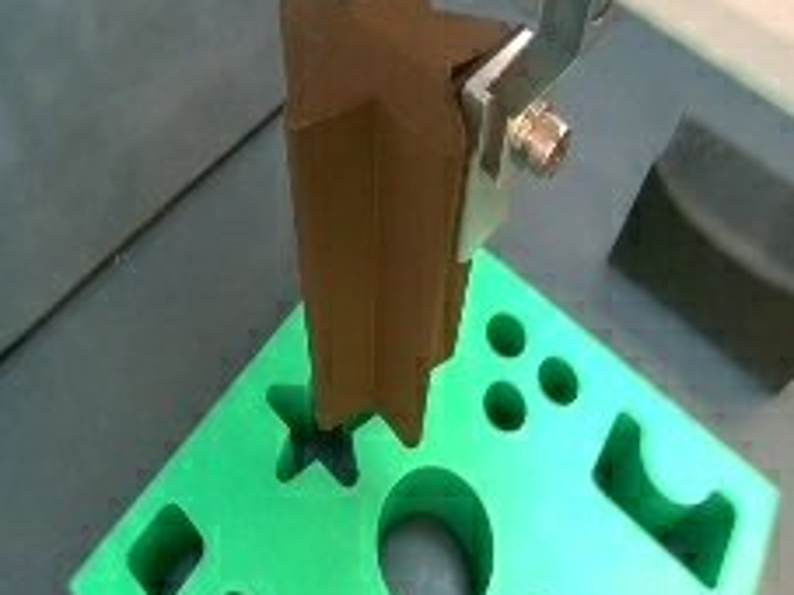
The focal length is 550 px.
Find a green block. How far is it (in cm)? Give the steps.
Pixel: (617, 547)
Edge pixels: (152, 486), (771, 486)
Apparent size = 771 - 152 = 619 px
Actual size ≈ 29.1 cm
Depth = focal length · actual size / apparent size = 550 · 29.1 / 619 = 25.9 cm
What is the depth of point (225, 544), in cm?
23.7
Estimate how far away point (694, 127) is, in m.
0.394
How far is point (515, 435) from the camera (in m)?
0.266
